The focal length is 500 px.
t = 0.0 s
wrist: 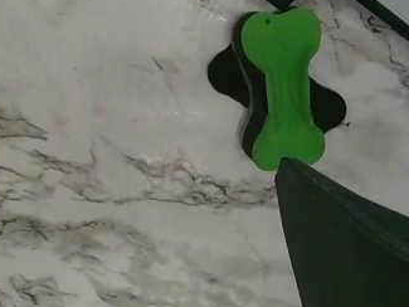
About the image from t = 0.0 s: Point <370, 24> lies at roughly 243 mm from the camera.
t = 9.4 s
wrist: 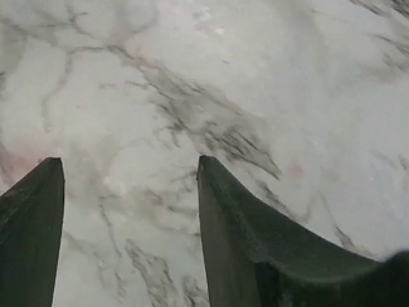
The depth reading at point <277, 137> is 290 mm.
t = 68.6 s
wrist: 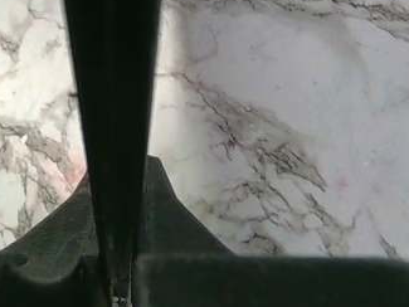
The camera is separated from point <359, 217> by 301 mm.
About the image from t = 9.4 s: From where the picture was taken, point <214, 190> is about 118 mm away.
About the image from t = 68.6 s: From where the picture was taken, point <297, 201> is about 314 mm away.
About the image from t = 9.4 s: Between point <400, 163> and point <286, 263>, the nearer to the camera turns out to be point <286, 263>.
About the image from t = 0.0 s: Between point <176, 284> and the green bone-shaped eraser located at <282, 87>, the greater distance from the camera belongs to point <176, 284>.
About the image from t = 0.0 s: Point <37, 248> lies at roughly 253 mm from the camera.
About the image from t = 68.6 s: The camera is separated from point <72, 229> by 91 mm.
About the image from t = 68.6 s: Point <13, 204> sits 377 mm from the camera.
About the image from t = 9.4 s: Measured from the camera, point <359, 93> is 281 mm away.
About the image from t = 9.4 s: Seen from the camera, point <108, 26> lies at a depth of 319 mm.
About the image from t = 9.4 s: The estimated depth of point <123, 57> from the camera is 316 mm.
